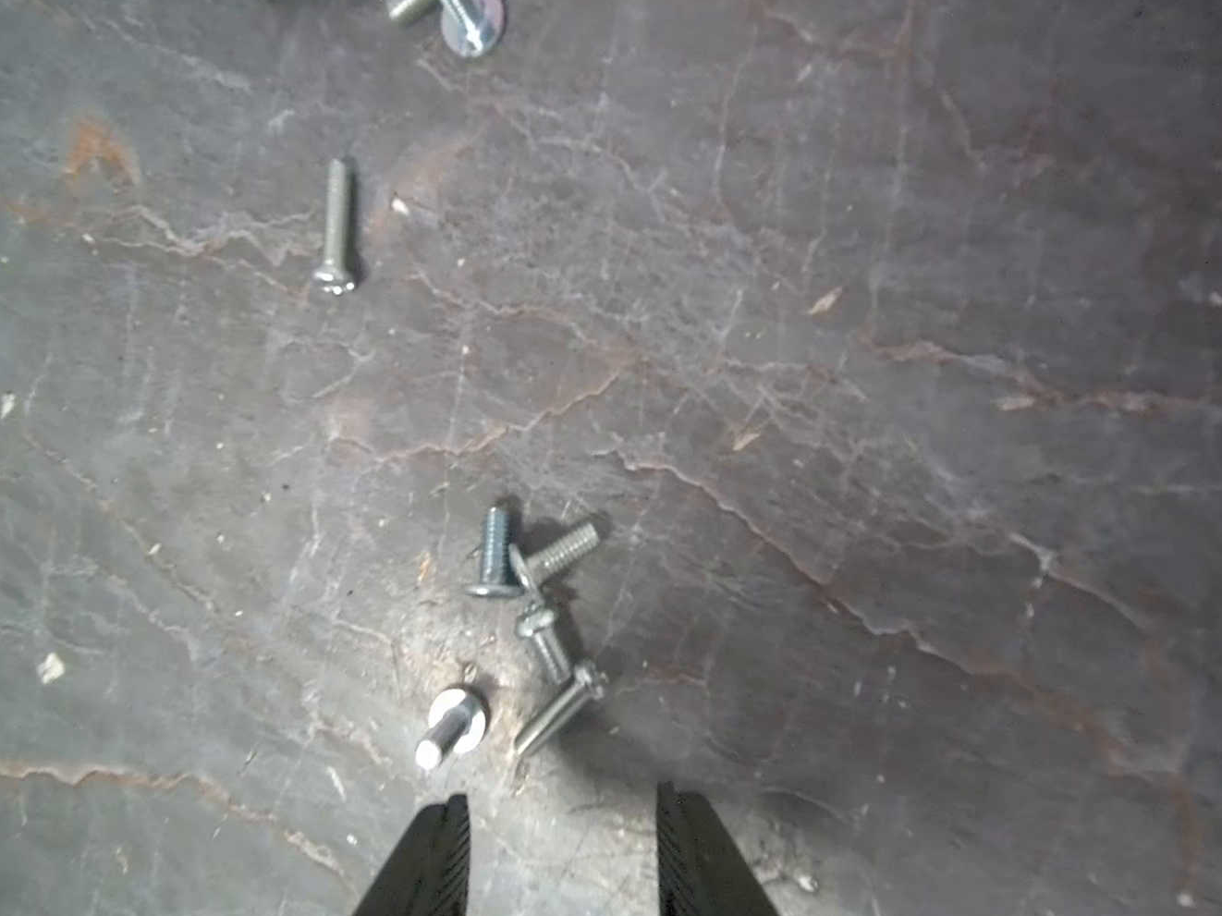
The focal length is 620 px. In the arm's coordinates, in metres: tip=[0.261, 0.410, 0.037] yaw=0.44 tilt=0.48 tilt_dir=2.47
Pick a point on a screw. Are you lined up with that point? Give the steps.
Screw: pixel (585, 690)
Where the gripper would land: (594, 775)
Gap right in the picture ≈ -0.002 m
Gap up in the picture ≈ 0.015 m
Picture right, in the arm's axes = (cos(yaw), sin(yaw)) = (cos(0.44), sin(0.44)) = (0.905, 0.426)
Picture up, in the arm's axes = (-sin(yaw), cos(yaw)) = (-0.426, 0.905)
Move = gap right × picture right + gap up × picture up = -0.002 × (0.905, 0.426) + 0.015 × (-0.426, 0.905) = (-0.008, 0.013) m
New position = tip + move = (0.261, 0.410) + (-0.008, 0.013) = (0.253, 0.423) m
Distance to move = √((-0.008)² + 0.013²) = 0.015 m
Lined up (within 0.02 m)? 0.015 < 0.02, so yes
